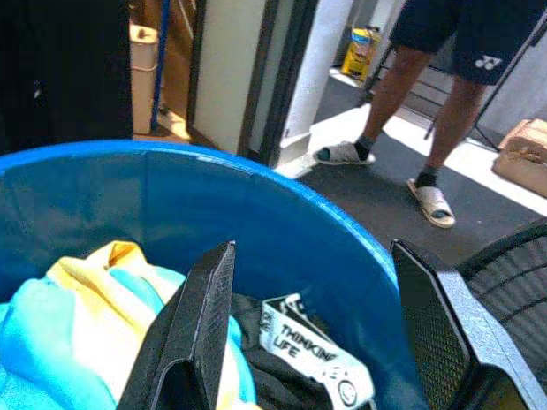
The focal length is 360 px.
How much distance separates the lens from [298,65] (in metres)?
1.035

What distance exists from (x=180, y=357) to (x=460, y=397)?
0.055 metres

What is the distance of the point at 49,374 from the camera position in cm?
17.1

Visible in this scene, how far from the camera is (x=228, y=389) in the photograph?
7.79 inches

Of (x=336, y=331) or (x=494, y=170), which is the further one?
(x=494, y=170)

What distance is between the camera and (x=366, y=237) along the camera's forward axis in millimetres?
259

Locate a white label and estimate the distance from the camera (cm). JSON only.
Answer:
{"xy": [306, 345], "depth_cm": 26.6}

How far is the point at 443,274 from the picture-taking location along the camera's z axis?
0.086 meters

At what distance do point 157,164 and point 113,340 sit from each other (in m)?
0.138

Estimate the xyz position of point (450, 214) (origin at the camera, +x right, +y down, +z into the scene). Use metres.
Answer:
(0.592, 0.031, 1.194)

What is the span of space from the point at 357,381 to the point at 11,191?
0.252 metres

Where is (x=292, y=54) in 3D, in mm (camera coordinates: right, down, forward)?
(52, -425, 1007)

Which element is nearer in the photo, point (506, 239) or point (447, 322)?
point (447, 322)

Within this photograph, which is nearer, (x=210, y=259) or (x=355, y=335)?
(x=210, y=259)

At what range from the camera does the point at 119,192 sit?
284 millimetres

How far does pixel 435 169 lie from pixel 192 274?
51.88 inches

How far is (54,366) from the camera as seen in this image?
0.570 feet

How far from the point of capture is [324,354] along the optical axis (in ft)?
0.839
